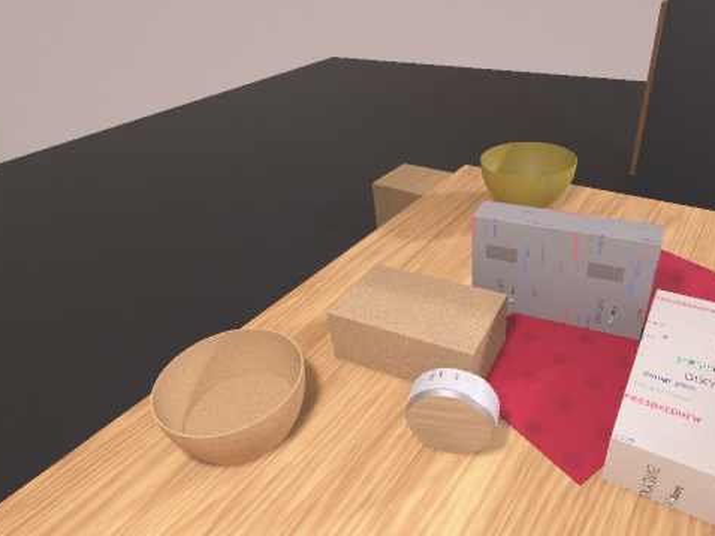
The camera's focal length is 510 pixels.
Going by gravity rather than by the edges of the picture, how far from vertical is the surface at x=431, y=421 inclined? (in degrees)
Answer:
0
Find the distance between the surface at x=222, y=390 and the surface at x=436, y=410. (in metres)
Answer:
0.258
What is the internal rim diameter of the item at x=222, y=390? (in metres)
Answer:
0.143
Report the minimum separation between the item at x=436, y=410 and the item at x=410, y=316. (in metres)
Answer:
0.030
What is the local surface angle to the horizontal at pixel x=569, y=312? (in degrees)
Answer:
90
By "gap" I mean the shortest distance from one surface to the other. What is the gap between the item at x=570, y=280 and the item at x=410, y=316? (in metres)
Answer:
0.052
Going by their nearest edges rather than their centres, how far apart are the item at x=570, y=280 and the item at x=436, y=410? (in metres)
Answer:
0.185
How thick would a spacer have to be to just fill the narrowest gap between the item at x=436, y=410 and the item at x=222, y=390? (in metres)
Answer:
0.106
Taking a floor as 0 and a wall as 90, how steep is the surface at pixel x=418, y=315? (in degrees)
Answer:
0
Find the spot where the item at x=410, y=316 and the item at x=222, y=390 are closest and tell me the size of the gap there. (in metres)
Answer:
0.047
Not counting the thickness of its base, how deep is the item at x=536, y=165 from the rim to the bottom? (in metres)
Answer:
0.078
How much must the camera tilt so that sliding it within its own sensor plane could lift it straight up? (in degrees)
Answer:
33
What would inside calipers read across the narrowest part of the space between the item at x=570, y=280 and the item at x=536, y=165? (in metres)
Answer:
0.185
